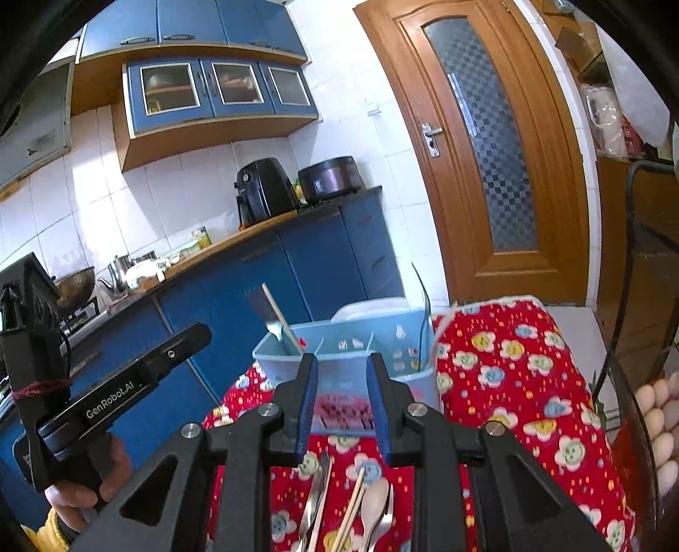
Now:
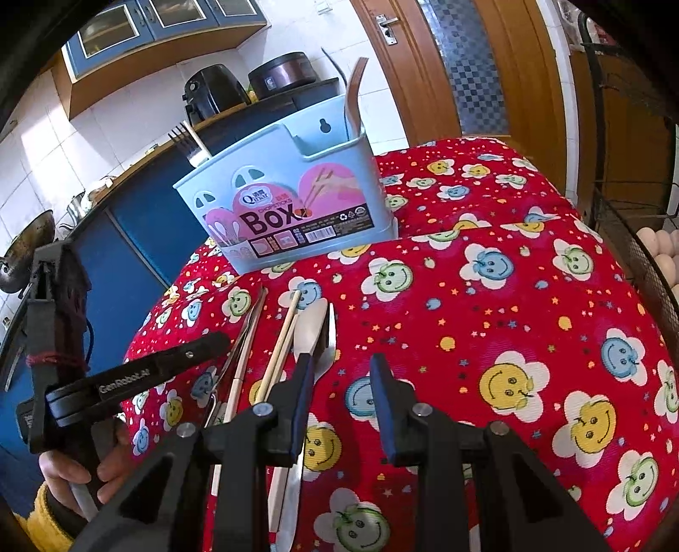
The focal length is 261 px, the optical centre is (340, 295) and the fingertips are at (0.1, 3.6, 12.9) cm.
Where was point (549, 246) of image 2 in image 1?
[555, 444]
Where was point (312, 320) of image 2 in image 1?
[377, 496]
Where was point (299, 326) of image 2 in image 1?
[366, 498]
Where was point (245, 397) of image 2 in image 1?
[320, 542]
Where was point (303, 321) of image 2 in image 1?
[369, 495]
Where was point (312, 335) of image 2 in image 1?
[378, 508]
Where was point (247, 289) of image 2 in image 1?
[315, 453]
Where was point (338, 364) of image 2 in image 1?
[394, 529]
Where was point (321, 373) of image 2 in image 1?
[382, 533]
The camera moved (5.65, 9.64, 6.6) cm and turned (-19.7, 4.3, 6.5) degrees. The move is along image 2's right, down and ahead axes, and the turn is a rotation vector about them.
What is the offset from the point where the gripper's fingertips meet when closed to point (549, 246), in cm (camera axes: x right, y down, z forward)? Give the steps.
Match in image 1: (555, 444)
Lens distortion: too large to triangulate
Depth by eye ≈ 14.6 cm
Right of the camera ≈ 15.7 cm
Down from the camera ≈ -3.7 cm
From the fingertips = (right, down, depth) - fingertips = (15.7, -3.7, 14.6) - (0.1, 3.6, 12.9) = (15.6, -7.3, 1.7) cm
If I closed now, would that point be between the fingertips? no
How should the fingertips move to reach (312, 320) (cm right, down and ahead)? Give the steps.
Match in image 1: (377, 496)
Lens distortion: too large to triangulate
Depth by eye ≈ 18.4 cm
Right of the camera = (x - centre x) * depth / focal length = (312 - 340) * 18.4 / 261 = -2.0 cm
Down from the camera = (y - centre y) * depth / focal length = (320 - 295) * 18.4 / 261 = 1.8 cm
From the fingertips = (right, down, depth) - fingertips = (-2.0, 1.8, 18.4) - (0.1, 3.6, 12.9) = (-2.1, -1.8, 5.5) cm
If I closed now, would that point be between the fingertips? no
